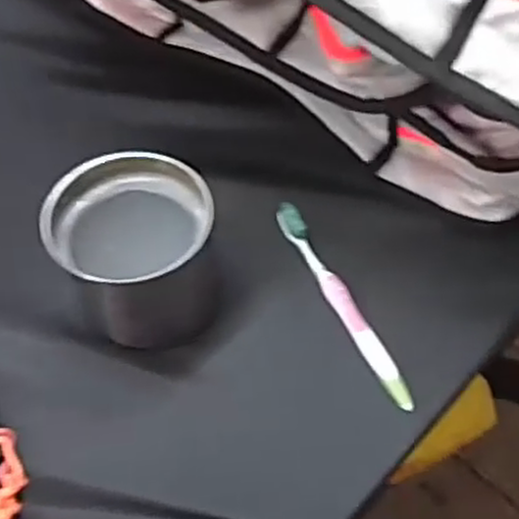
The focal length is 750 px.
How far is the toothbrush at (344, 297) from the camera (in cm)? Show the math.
Opposite edges: (280, 207), (412, 412)
True size across the view ≈ 17.8 cm
Apparent size = √((412 − 280)² + (412 − 207)²) = 244 px
Distance from the camera = focal length × true size ÷ apparent size = 750 × 17.8 ÷ 244 = 54.7 cm
